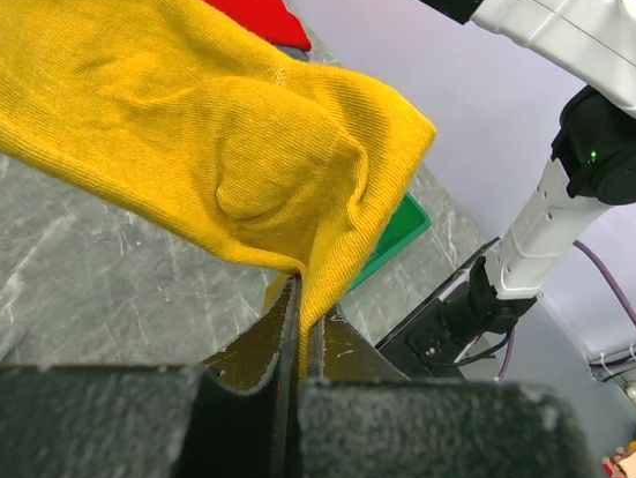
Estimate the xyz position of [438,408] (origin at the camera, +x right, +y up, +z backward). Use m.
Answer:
(0.009, -0.012, -0.032)

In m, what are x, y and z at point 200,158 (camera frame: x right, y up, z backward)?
(-0.039, 0.026, -0.149)

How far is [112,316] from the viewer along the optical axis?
17.59 inches

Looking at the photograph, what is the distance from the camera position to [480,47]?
77.9 centimetres

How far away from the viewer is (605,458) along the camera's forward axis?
691 millimetres

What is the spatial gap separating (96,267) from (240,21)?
1.607 ft

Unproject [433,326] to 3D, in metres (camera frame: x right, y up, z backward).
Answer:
(0.165, -0.124, -0.641)

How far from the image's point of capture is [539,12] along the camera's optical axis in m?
0.26

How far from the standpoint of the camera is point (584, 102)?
14.68 inches

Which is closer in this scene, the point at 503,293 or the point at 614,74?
the point at 614,74

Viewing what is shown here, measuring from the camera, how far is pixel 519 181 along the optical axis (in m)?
0.82

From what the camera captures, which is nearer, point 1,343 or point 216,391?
point 216,391

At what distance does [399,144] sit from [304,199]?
0.04 metres

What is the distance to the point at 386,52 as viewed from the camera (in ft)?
2.94

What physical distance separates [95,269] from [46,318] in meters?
0.07

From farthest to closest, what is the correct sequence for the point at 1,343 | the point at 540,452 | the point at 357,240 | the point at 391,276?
the point at 391,276, the point at 1,343, the point at 357,240, the point at 540,452

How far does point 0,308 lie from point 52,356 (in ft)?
0.20

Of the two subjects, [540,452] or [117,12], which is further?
[117,12]

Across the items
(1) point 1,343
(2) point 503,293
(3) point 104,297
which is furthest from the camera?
(2) point 503,293

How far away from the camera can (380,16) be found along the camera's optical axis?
880 millimetres

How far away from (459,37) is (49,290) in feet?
2.45

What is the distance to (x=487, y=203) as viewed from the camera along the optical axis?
869 mm

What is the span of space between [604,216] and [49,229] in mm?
812
